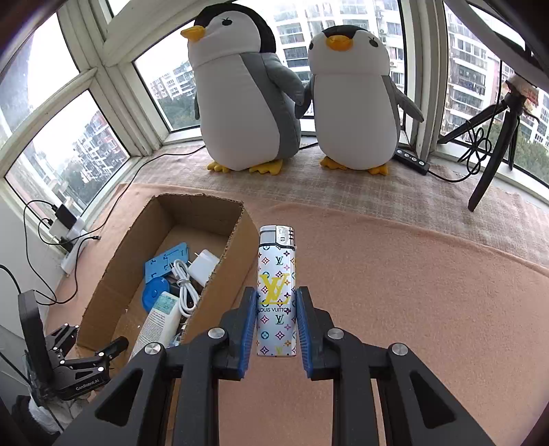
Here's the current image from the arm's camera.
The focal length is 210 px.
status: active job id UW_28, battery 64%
Distance of the object at 277,292 from the lens? Answer in centimetres.
=> 11.1 cm
Does a 4 cm opening suffice to grasp the object at 277,292 across its width?
=> yes
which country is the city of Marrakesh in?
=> Morocco
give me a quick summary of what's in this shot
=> A black two-finger gripper is over a pinkish-tan surface with a patterned cylinder and an open cardboard box of small items, and two plush penguins sit by the windows behind.
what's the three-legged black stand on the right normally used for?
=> Holding a camera or similar device steady
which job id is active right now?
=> UW_28
